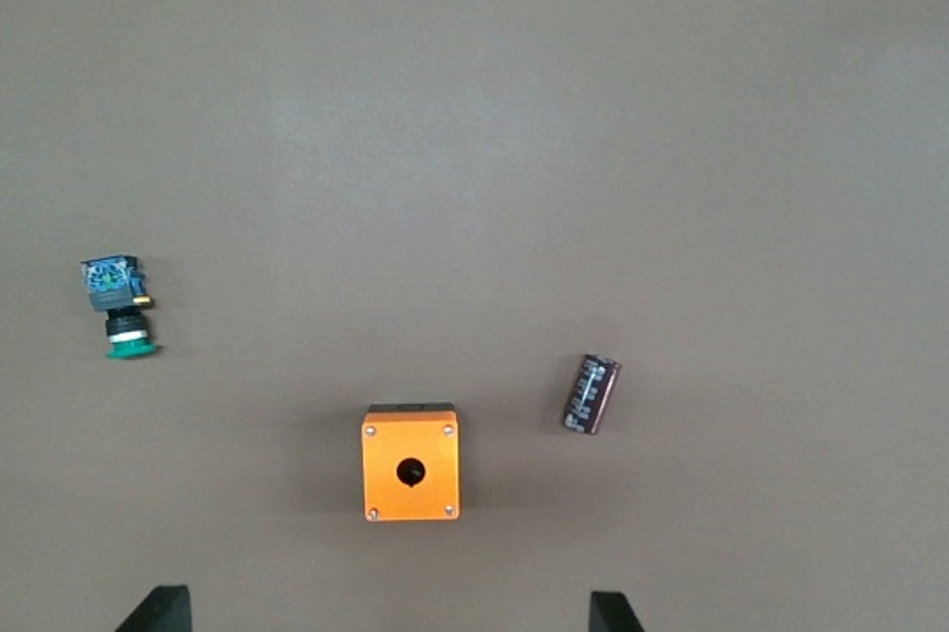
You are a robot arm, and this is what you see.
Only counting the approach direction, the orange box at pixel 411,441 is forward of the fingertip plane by 13.6 inches.
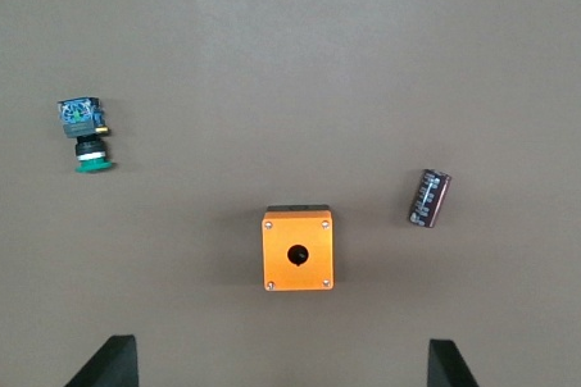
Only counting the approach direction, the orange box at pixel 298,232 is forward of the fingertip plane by 13.7 inches.
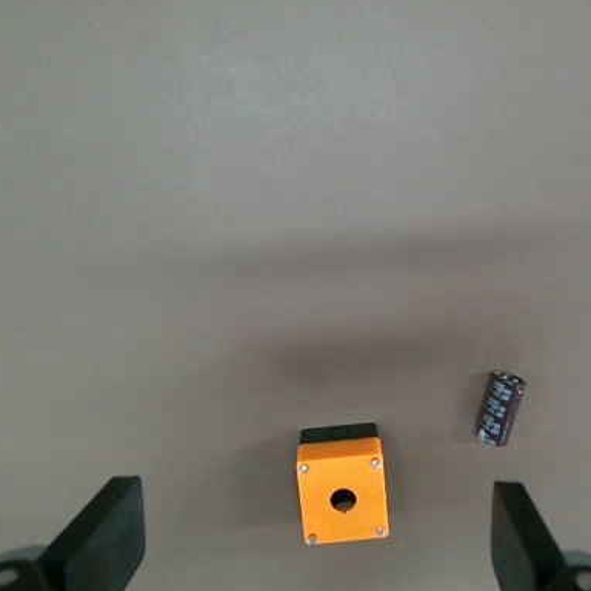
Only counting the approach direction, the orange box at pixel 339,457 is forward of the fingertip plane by 12.6 inches.
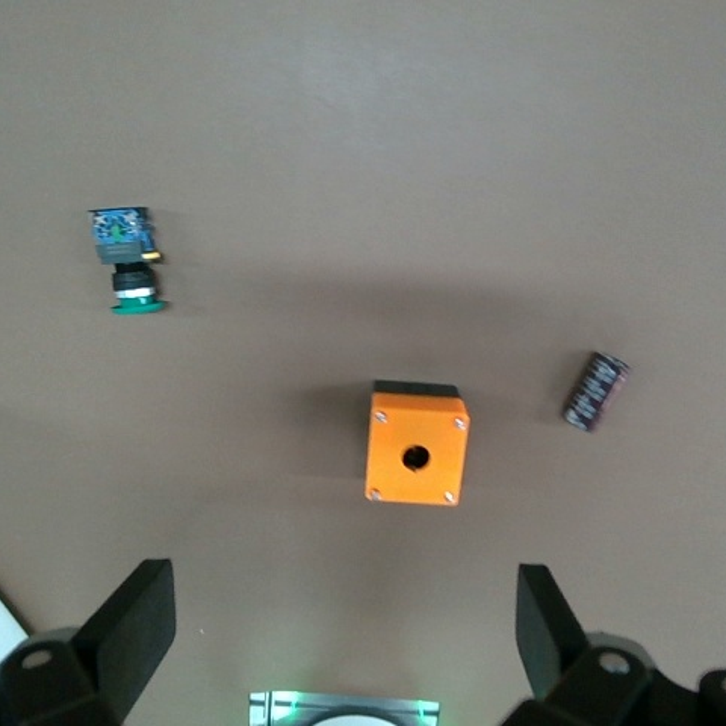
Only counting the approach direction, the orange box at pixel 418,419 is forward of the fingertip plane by 10.8 inches.
